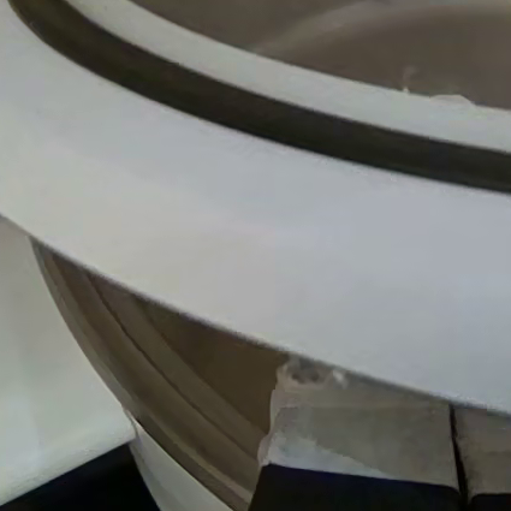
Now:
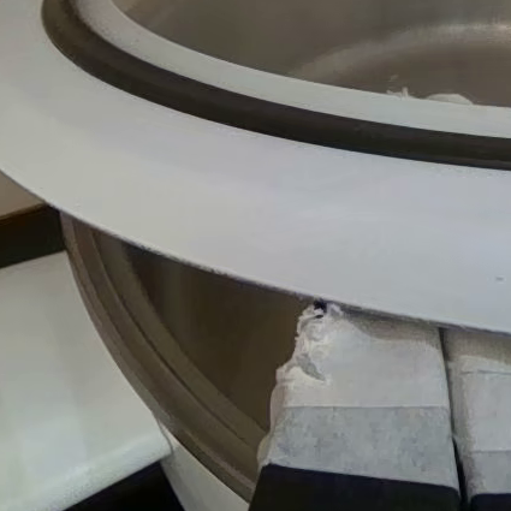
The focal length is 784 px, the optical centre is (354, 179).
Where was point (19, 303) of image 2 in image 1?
out of view
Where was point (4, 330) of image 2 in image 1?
out of view
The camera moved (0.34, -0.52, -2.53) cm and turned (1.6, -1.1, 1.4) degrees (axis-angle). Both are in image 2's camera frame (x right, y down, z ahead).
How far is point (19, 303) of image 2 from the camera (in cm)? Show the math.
In image 1: out of view, so can't triangulate
Depth ≈ 21.6 cm
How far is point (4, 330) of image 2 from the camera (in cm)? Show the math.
In image 1: out of view, so can't triangulate
Depth ≈ 20.7 cm
